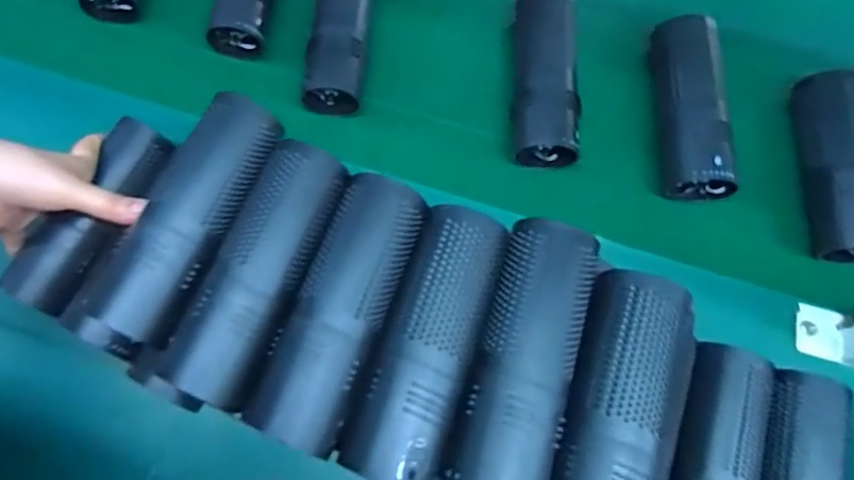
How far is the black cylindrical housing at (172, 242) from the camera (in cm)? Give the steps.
Endpoints: (261, 107), (98, 346)
Real size ≈ 18.6 cm
Size in pixels = √((261 - 98)² + (346 - 107)²) = 289 px
Focal length ≈ 600 px
Distance from the camera = focal length × real size / size in pixels = 600 × 18.6 / 289 = 38.6 cm
